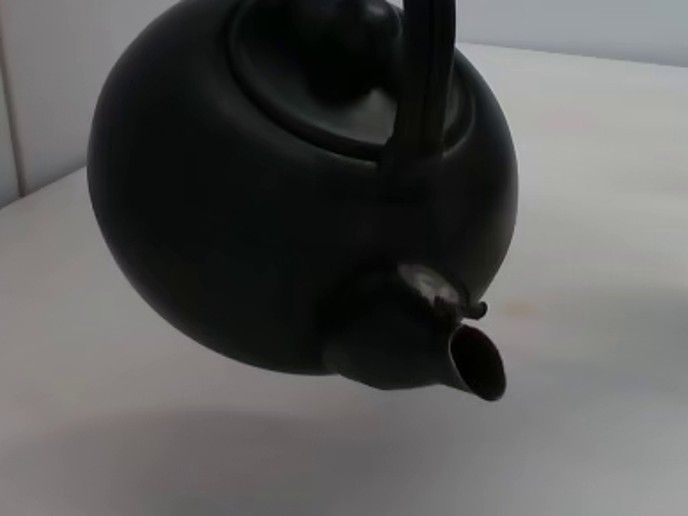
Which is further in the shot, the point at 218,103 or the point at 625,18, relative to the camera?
the point at 625,18

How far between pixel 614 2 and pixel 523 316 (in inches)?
17.60

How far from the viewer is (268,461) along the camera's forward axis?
378 mm

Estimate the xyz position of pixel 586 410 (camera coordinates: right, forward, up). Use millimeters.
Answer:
(91, 401, -57)

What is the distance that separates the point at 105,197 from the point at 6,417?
0.153m

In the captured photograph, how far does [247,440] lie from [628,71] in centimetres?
53.4

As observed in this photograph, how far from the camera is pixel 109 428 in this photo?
15.74 inches

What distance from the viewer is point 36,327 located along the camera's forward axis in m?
0.469

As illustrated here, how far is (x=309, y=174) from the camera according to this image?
262 millimetres

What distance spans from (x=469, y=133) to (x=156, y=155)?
8.0 cm

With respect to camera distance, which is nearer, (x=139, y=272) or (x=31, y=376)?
(x=139, y=272)

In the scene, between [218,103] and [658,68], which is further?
[658,68]

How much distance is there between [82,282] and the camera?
19.93 inches

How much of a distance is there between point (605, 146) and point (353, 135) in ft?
1.413

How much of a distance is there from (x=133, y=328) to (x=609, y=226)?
9.74 inches

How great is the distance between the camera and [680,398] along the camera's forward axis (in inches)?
16.00

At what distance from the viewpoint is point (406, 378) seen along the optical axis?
0.256 metres

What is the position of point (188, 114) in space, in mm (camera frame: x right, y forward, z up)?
(-38, 271, 36)

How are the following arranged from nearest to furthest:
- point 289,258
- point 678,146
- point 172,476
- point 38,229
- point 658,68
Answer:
point 289,258 < point 172,476 < point 38,229 < point 678,146 < point 658,68

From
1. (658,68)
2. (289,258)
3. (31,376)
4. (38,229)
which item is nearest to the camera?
(289,258)

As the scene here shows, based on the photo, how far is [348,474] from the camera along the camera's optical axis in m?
0.370

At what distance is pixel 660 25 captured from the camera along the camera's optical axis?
2.700ft

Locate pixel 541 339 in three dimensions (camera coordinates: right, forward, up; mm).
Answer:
(83, 449, -34)
